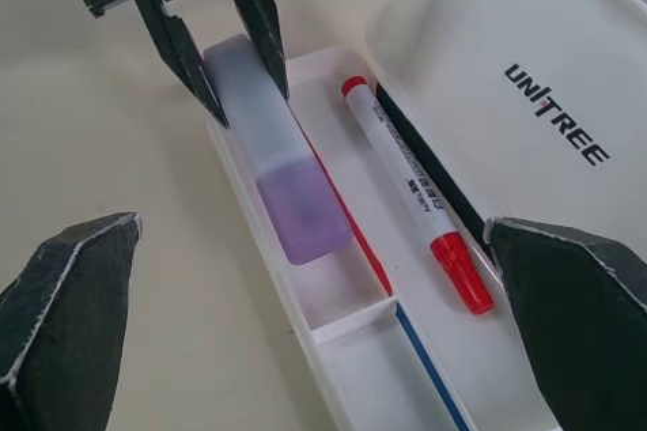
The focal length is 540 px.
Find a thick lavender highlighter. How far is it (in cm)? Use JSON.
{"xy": [277, 162], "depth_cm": 21.0}
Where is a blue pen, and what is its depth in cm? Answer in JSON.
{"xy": [435, 378], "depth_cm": 18.8}
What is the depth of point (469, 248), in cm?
21.8
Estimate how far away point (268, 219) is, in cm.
22.9
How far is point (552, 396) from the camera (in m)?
0.083
